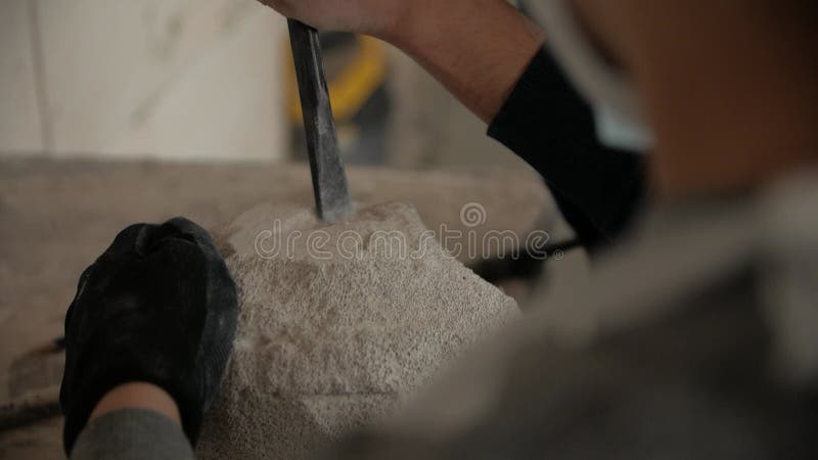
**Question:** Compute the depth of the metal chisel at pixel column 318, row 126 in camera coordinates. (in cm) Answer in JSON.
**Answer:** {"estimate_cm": 98.0}

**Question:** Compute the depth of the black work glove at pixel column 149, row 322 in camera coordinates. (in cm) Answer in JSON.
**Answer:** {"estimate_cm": 84.3}

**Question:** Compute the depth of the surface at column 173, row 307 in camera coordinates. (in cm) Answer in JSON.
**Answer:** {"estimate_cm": 85.6}

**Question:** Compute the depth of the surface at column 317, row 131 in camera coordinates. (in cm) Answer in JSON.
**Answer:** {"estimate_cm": 98.1}

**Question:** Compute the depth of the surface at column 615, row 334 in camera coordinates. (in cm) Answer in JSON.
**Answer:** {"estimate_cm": 57.9}

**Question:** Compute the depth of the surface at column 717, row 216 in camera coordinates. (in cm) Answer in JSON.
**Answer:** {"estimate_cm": 57.0}

